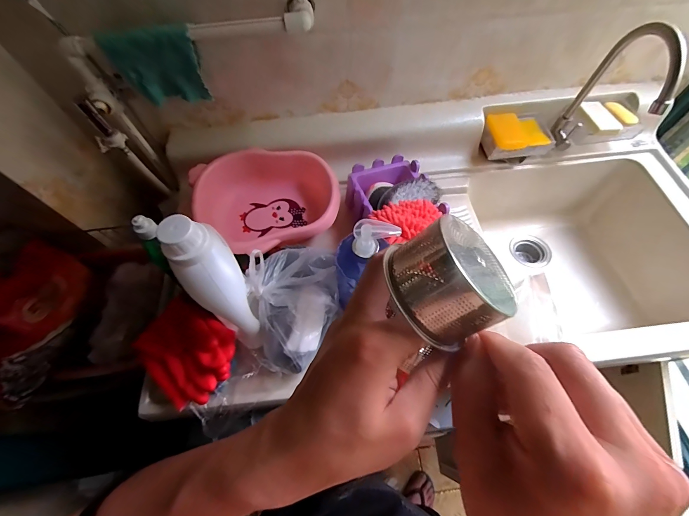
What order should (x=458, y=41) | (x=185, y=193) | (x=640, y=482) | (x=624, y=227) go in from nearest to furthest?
(x=640, y=482)
(x=458, y=41)
(x=185, y=193)
(x=624, y=227)

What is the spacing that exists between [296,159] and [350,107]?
0.193 metres

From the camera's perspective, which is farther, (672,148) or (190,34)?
(672,148)

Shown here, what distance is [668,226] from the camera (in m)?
0.744

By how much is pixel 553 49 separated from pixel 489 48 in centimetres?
14.5

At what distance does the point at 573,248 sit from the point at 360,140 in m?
0.674

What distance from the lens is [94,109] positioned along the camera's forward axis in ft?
1.737

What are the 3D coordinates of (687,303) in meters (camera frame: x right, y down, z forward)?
(0.774, 0.103, 0.706)

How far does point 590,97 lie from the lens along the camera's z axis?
777 millimetres

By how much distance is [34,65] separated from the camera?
54.5cm

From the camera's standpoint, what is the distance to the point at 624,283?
2.740 feet

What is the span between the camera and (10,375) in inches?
21.21

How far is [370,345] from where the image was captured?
170 mm

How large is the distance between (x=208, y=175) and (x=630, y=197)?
40.63 inches

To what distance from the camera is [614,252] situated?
0.855 metres

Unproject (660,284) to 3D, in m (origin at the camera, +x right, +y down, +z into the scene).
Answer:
(0.767, 0.065, 0.759)

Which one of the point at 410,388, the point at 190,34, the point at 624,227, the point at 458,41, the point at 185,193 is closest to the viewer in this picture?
the point at 410,388

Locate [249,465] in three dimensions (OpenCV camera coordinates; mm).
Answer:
(-54, 119, 179)

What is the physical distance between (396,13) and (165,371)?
74.9cm

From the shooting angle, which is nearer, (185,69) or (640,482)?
(640,482)

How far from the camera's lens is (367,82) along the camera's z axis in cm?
67.4

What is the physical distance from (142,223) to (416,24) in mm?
600
